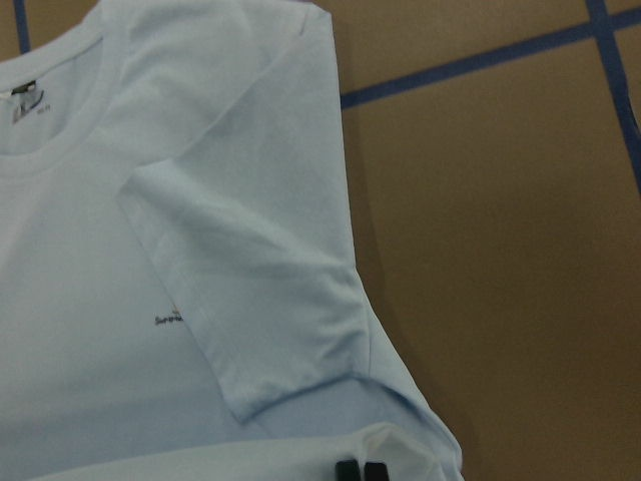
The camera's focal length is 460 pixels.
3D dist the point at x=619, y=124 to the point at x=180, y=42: 28.9cm
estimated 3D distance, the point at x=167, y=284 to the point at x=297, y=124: 13.8cm
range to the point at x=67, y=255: 33.8cm
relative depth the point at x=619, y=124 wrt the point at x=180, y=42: -7.1cm
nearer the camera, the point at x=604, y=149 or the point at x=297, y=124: the point at x=604, y=149
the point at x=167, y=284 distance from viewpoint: 31.3cm
